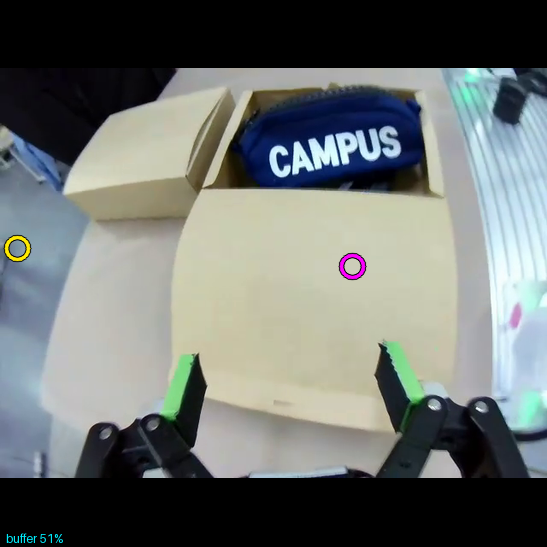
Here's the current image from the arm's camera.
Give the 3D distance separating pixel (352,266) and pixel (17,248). 2445 mm
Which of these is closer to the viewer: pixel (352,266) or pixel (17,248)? pixel (352,266)
